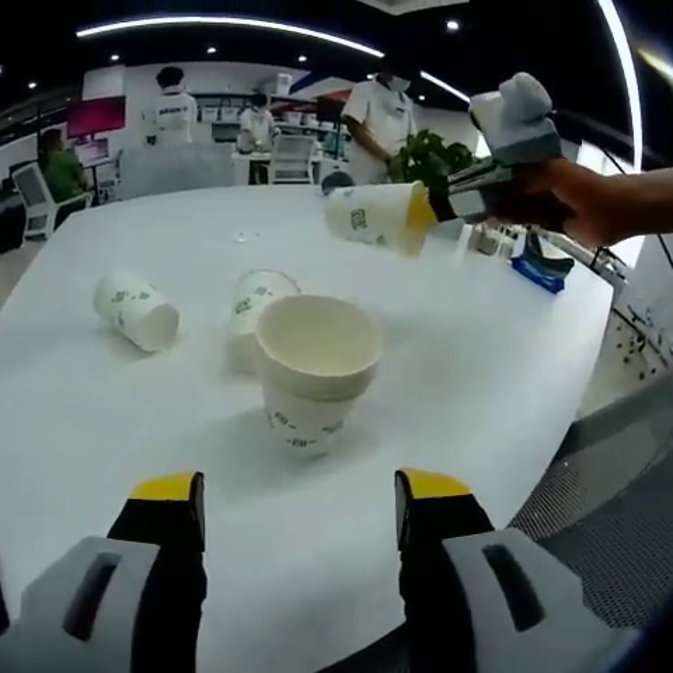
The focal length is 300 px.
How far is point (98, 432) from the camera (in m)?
0.200
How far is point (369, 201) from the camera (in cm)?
25.5
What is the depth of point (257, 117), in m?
3.130
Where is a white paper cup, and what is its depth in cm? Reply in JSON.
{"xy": [316, 342], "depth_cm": 18.4}
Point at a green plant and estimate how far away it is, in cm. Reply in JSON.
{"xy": [425, 160], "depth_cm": 63.6}
